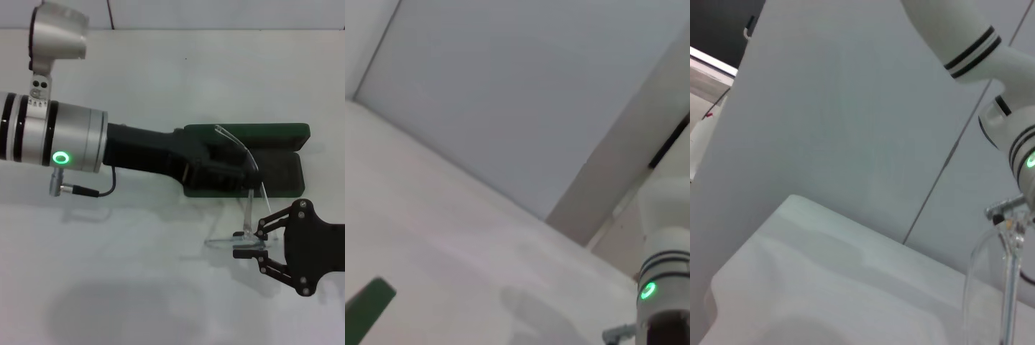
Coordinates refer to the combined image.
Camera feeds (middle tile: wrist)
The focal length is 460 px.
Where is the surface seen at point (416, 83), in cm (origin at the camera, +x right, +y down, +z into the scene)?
(-16.6, -14.6, 75.0)

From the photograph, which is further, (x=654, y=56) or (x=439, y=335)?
(x=654, y=56)

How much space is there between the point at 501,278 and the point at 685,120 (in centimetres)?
116.3

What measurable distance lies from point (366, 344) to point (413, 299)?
80mm

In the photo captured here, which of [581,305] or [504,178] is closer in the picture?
[581,305]

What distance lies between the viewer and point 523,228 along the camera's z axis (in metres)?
0.721

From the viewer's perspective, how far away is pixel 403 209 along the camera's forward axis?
1.813 ft

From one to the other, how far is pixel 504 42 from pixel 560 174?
0.738ft

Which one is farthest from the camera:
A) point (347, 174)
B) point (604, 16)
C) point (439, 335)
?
point (604, 16)

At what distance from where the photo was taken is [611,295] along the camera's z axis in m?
0.697

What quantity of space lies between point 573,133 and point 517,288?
285 millimetres

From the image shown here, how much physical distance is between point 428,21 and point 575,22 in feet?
0.740

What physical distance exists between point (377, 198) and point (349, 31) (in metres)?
0.264

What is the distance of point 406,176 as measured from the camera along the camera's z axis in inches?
25.33

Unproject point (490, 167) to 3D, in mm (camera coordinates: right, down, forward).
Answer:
(-45, -8, 765)

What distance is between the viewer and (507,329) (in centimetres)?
46.2

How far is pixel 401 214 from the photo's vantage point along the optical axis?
0.539 m

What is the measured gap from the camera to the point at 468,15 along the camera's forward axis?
2.335 feet

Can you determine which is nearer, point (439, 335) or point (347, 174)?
point (439, 335)

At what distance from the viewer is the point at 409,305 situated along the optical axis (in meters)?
0.405

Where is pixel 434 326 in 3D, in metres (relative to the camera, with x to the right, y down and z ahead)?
(-0.072, 0.135, 0.400)

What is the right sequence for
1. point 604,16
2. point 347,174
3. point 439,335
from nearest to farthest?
point 439,335 < point 347,174 < point 604,16

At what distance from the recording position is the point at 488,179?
770mm
